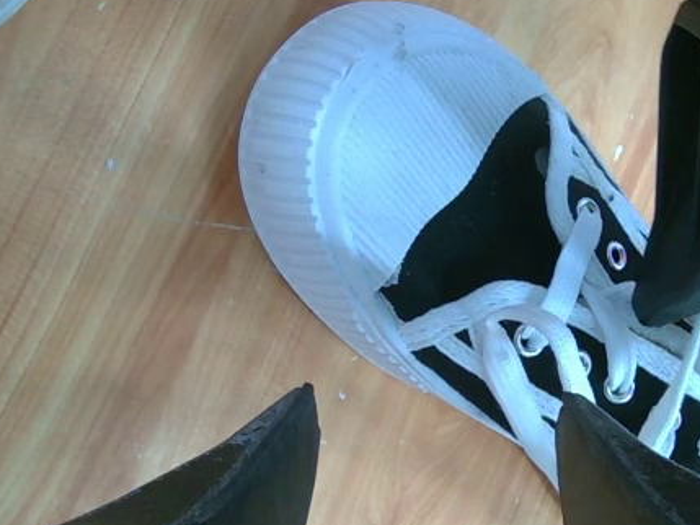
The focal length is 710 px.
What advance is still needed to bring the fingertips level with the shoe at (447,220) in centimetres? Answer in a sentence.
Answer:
The shoe at (447,220) is 5.2 cm ahead.
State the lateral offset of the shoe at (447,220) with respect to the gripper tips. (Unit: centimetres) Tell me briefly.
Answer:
0.2 cm to the right, approximately.
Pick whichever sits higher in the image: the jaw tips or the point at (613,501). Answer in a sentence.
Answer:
The jaw tips are higher in the image.
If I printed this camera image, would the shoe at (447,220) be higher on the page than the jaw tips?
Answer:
Yes.
